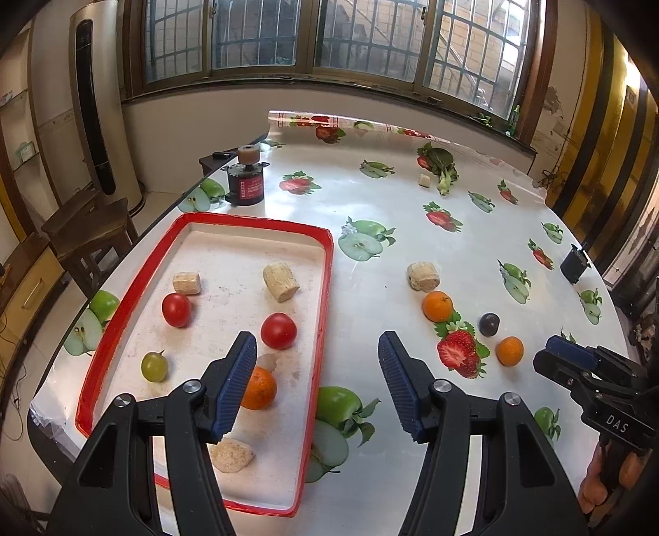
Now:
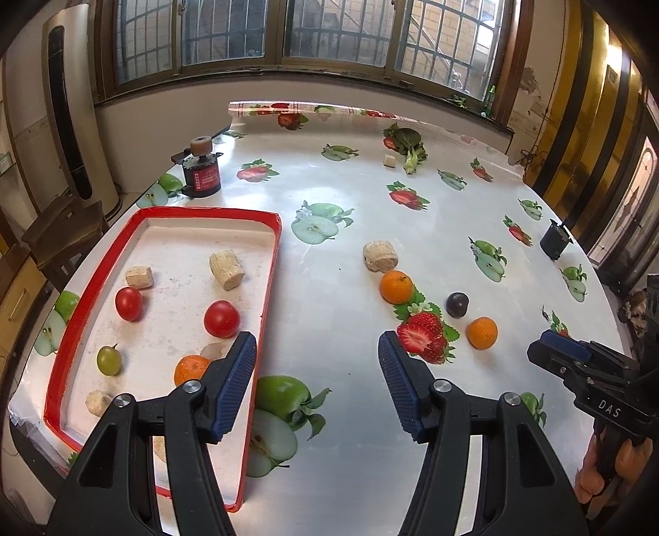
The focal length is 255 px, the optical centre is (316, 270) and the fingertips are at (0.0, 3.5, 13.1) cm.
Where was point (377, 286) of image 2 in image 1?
[420, 305]
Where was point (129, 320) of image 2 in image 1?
[177, 326]
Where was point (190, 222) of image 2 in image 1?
[238, 230]
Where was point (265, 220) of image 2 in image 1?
[315, 235]
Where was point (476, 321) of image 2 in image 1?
[505, 340]
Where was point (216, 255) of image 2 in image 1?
[271, 267]
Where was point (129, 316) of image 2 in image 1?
[176, 323]
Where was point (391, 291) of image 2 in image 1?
[435, 311]
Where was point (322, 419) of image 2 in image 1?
[372, 427]
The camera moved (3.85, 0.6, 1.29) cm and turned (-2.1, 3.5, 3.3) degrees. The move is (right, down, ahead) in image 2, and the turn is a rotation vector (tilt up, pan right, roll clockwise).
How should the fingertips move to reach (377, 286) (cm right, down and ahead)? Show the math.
Same point in image 1: (420, 305)
Lens distortion: too large to triangulate
Estimated depth ~ 27.2 cm
Right of the camera ~ 6.7 cm
Down from the camera ~ 1.8 cm
From the fingertips = (right, down, depth) - fingertips = (6.7, 1.8, 27.2) - (0.0, 3.5, 13.1) = (6.7, -1.7, 14.1) cm
Between the fingers? no
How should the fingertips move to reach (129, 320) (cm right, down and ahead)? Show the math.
Same point in image 1: (177, 326)
Lens distortion: too large to triangulate
Estimated depth ~ 19.8 cm
Right of the camera ~ -18.5 cm
Down from the camera ~ 4.9 cm
From the fingertips = (right, down, depth) - fingertips = (-18.5, 4.9, 19.8) - (0.0, 3.5, 13.1) = (-18.5, 1.4, 6.7) cm
Between the fingers? no
